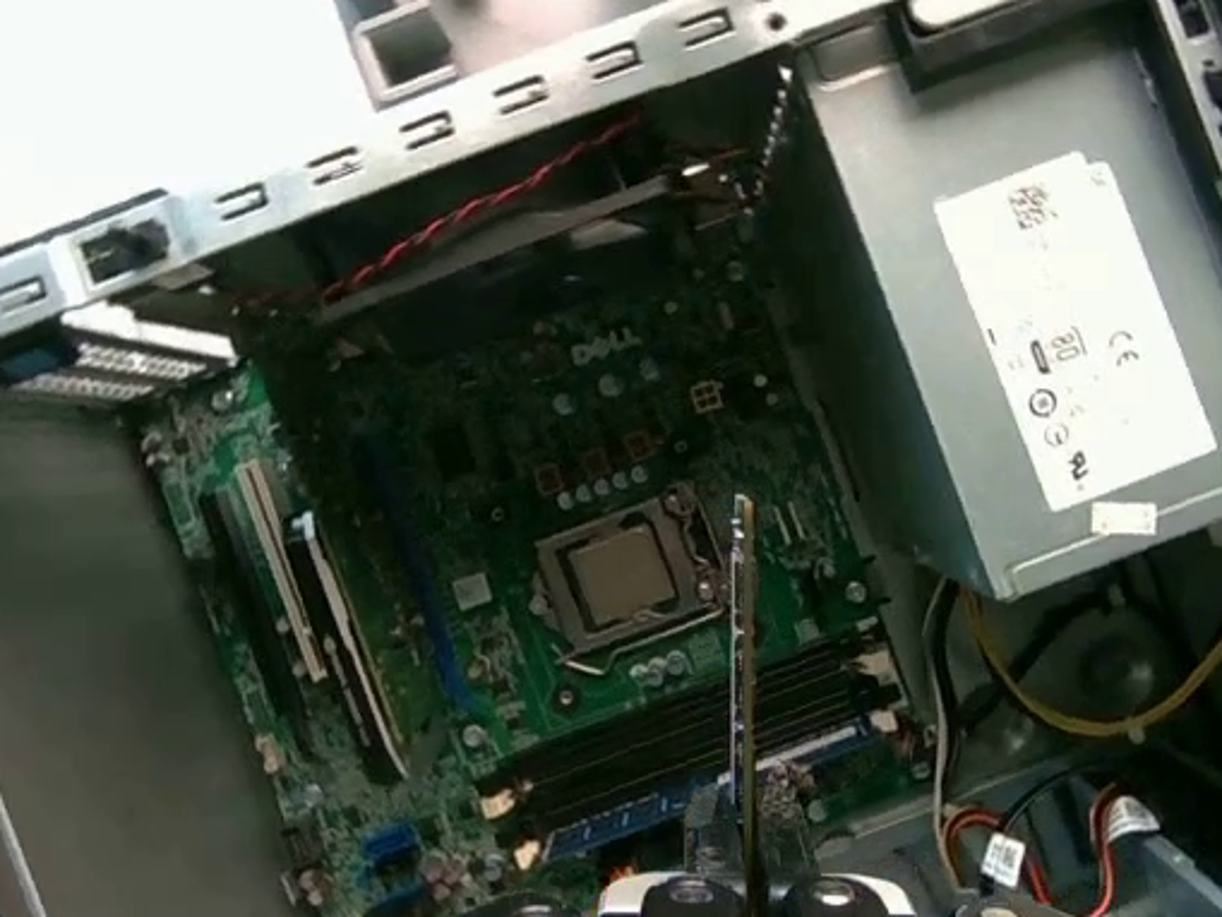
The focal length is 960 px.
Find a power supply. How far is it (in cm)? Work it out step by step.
Location: (1047, 373)
Opposite edges: (947, 79), (1109, 557)
Size in pixels = sqrt((1109 - 947)^2 + (557 - 79)^2) = 505 px
Actual size ≈ 11.9 cm
Distance from the camera = focal length * actual size / size in pixels = 960 * 11.9 / 505 = 22.6 cm
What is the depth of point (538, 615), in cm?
36.3
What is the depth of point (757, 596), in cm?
36.2
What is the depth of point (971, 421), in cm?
22.4
